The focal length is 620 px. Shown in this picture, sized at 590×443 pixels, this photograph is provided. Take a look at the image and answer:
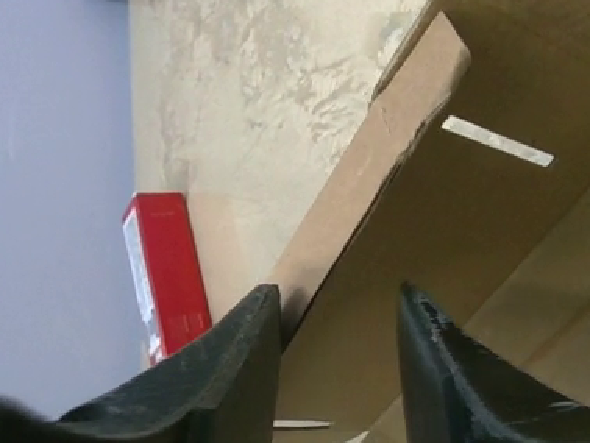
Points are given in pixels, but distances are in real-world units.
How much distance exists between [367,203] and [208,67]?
370 mm

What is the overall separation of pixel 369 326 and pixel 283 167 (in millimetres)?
209

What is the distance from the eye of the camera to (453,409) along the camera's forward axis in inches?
3.04

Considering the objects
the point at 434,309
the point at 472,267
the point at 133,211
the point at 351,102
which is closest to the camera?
the point at 434,309

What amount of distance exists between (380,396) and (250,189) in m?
0.225

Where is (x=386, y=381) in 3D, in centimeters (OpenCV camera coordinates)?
(3.2, 5.5, 21.0)

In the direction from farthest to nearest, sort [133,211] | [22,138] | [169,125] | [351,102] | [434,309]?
[22,138], [169,125], [133,211], [351,102], [434,309]

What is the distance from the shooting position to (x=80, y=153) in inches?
27.41

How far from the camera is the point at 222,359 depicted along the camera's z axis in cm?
9.8

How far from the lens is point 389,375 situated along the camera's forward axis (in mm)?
207

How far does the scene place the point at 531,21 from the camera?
0.371 feet

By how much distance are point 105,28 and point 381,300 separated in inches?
25.06

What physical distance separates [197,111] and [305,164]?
18.1cm

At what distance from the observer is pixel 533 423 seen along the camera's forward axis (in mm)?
66

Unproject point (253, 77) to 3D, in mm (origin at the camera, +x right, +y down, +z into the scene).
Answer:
(-27, -95, 406)

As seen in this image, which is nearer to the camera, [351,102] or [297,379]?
[297,379]

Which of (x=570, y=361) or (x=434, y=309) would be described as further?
(x=570, y=361)

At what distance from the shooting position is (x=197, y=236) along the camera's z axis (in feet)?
1.680

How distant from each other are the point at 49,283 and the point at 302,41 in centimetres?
46.0

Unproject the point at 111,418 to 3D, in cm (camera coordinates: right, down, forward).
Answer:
(-2.1, 2.3, 7.2)

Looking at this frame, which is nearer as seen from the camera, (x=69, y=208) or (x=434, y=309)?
(x=434, y=309)

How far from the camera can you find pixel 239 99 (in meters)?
0.429

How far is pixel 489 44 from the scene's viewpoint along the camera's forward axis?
0.117 metres
